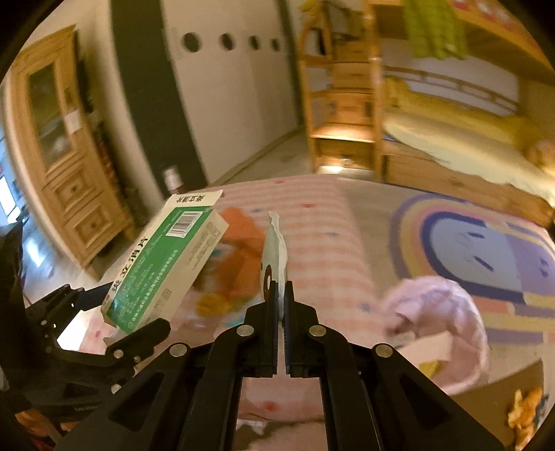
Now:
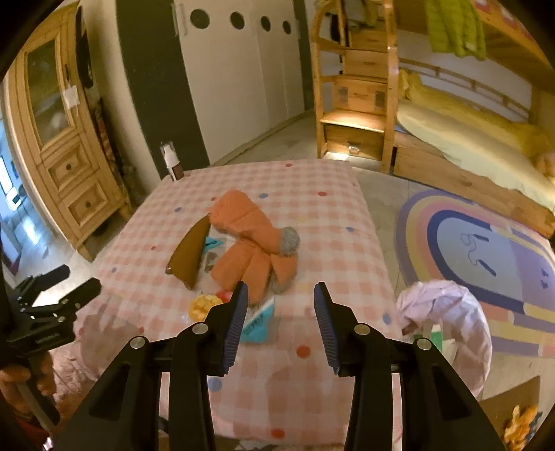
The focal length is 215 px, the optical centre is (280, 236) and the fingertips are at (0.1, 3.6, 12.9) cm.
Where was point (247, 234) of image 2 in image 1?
[243, 244]
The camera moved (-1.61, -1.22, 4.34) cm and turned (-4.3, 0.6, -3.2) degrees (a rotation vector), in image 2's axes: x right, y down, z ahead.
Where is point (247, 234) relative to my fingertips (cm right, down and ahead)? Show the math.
Same point in image 1: (243, 244)
Lens distortion: small
Corrected for the turn = (243, 244) rotated by (4.3, -0.6, 3.2) degrees = (241, 226)
Disparity in y = 226 - 234 = -8 px, too small to triangulate
Estimated depth ~ 23.5 cm
Right of the camera = (x - centre x) * depth / focal length = (247 - 280) * 23.5 / 215 = -3.6 cm
Down from the camera = (y - centre y) * depth / focal length = (234 - 236) * 23.5 / 215 = -0.2 cm
Offset = (right, down, depth) - fingertips = (-3.6, -0.2, 23.5) - (0.1, 3.6, 12.9) = (-3.7, -3.8, 10.6) cm
Between the fingers? no
